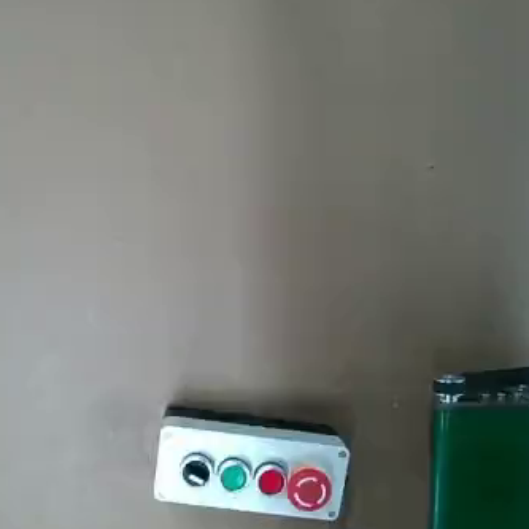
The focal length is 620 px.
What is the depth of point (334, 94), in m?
0.560
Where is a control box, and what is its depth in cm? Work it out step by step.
Position in the image: (232, 461)
Opposite edges: (157, 452), (345, 475)
Apparent size = sqrt((345 - 157)**2 + (475 - 452)**2) = 189 px
Physical size ~ 16.9 cm
Distance = focal length * physical size / apparent size = 620 * 16.9 / 189 = 55.4 cm
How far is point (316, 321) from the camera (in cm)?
59.7
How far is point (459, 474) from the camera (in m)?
0.560
